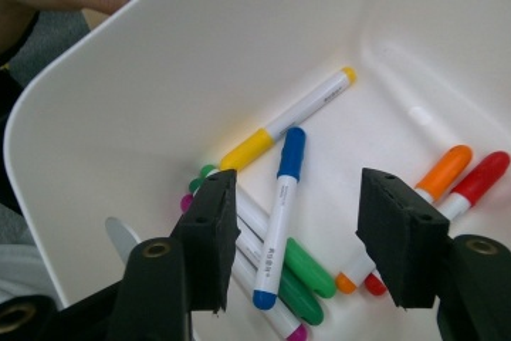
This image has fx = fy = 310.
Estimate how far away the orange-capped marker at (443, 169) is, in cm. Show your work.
Real size: about 1.7 cm
Opposite edges: (437, 163), (454, 180)
Apparent size = sqrt((454 - 437)^2 + (180 - 163)^2) = 24 px
Depth = focal length * real size / apparent size = 310 * 1.7 / 24 = 22.0 cm
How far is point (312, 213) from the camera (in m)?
0.234
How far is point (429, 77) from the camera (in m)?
0.243
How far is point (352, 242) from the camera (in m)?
0.223
